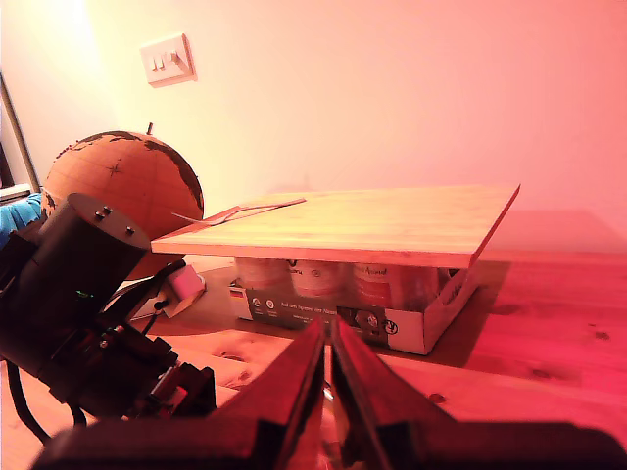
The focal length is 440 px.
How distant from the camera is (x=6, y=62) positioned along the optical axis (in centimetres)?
149.2

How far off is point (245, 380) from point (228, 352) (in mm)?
80

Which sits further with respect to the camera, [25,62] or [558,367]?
[25,62]

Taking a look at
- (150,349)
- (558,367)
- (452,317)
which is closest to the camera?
(150,349)

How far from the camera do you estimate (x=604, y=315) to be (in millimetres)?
542

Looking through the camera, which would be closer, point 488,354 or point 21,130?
point 488,354

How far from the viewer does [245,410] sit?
8.1 centimetres

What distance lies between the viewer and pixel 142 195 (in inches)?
27.90

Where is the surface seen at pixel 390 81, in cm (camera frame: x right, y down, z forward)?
(13.2, -28.5, 82.8)

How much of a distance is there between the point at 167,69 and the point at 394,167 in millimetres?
643

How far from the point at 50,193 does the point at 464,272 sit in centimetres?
63.9

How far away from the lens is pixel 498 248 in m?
0.82

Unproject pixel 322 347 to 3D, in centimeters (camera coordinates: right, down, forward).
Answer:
(0.1, 2.8, 11.2)

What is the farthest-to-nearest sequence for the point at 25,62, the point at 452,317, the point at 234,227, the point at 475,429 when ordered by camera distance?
the point at 25,62 → the point at 234,227 → the point at 452,317 → the point at 475,429

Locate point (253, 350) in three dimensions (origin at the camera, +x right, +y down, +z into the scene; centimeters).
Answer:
(-8.8, 15.3, 59.3)

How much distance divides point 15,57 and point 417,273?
1584 millimetres

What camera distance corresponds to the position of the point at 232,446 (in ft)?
0.17

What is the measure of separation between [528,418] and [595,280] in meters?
0.33

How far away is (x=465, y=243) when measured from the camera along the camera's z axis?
17.63 inches

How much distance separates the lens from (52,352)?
289 millimetres

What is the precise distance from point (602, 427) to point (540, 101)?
51.7cm

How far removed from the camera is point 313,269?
575 millimetres

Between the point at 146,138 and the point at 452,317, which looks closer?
the point at 452,317
